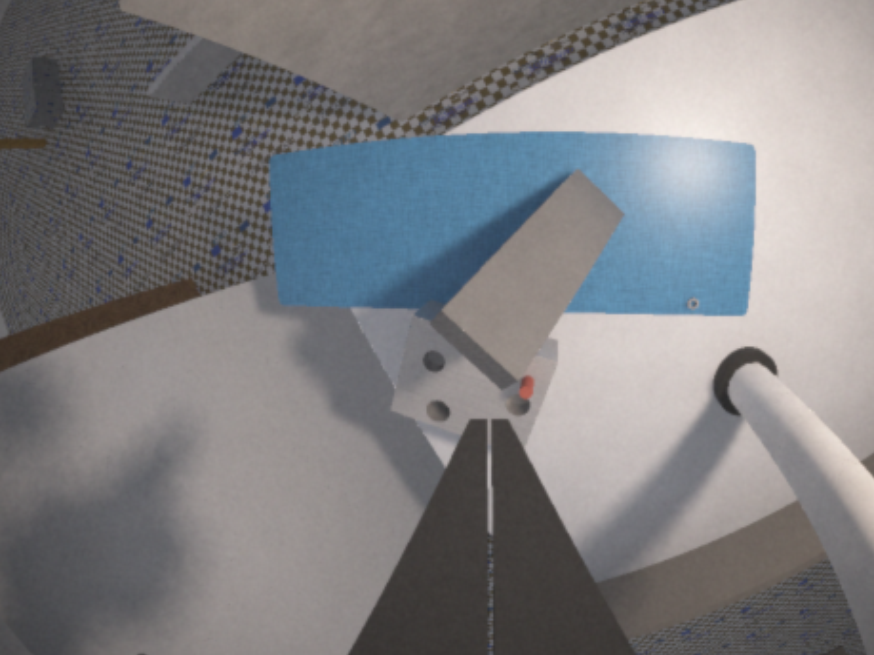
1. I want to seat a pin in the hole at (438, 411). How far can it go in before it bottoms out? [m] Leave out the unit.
0.037
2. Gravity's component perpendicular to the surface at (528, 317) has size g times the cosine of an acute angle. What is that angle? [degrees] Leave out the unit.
54
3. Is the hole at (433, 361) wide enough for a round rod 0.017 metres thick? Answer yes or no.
yes
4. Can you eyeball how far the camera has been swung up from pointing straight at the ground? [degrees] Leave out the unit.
23
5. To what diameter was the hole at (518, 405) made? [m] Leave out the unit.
0.027
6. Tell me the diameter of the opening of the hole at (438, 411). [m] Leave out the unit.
0.028
